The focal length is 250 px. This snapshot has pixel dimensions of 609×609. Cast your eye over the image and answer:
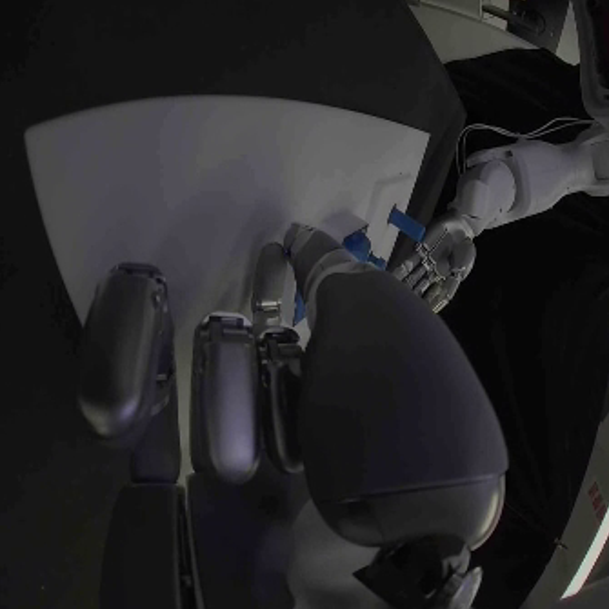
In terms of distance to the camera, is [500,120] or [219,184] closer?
[219,184]

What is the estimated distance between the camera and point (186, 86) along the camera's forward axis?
0.204ft

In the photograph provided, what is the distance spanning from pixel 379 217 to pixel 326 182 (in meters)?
0.108

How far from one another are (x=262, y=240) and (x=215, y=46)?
0.259ft

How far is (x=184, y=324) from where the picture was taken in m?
0.109

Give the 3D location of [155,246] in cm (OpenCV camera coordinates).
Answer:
(-5.6, -1.7, 8.1)

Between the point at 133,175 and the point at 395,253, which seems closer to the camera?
the point at 133,175

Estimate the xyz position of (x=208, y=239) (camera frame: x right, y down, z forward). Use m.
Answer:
(-0.042, -0.023, 0.099)

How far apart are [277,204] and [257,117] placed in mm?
40

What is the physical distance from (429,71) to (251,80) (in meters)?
0.243

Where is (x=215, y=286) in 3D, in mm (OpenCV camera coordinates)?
(-44, -7, 115)

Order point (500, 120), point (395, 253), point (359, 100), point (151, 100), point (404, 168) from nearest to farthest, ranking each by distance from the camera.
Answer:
1. point (151, 100)
2. point (359, 100)
3. point (404, 168)
4. point (395, 253)
5. point (500, 120)

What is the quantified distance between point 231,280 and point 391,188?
188 millimetres

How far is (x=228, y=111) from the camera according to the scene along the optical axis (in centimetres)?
7.9

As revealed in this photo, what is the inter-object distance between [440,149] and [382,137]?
30.2 cm

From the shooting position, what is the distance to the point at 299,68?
0.091 metres

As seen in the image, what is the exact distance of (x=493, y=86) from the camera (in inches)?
30.77

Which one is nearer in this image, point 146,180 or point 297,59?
point 146,180

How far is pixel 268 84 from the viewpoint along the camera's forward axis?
85 millimetres

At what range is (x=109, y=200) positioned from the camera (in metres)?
0.060

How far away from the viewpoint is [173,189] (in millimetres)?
77

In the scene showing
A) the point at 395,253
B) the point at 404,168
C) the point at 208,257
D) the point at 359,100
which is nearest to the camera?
the point at 208,257

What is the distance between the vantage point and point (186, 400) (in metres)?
0.132
